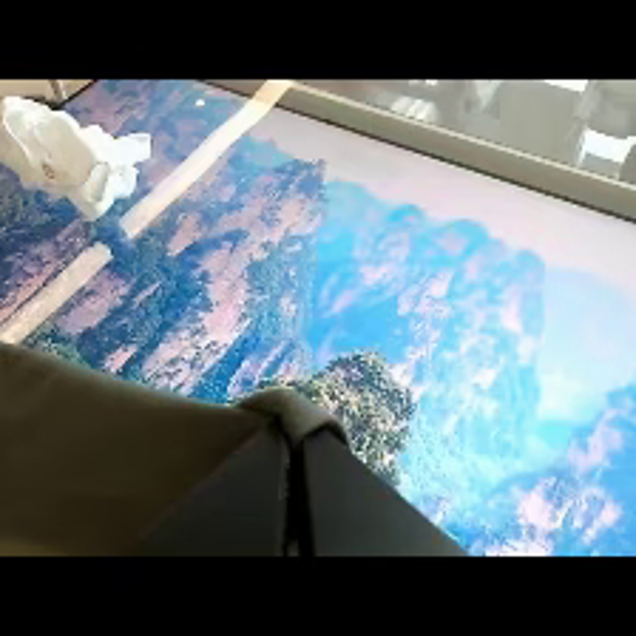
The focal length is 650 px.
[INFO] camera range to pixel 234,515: 10.9 cm.
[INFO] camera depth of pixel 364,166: 109.7 cm.
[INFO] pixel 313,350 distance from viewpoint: 86.8 cm.
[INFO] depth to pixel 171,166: 112.7 cm.
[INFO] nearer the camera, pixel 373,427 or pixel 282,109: Pixel 373,427.
